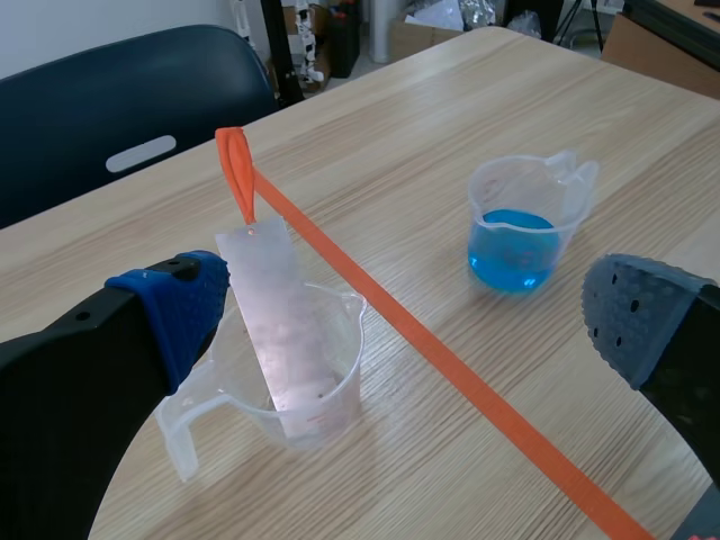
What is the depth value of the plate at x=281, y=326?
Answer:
28.0 centimetres
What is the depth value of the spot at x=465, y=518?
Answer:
27.5 centimetres
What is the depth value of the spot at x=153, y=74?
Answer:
63.7 centimetres
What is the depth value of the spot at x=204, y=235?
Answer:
46.2 centimetres
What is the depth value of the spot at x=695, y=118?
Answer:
55.2 centimetres
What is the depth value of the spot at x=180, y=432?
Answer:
25.6 centimetres
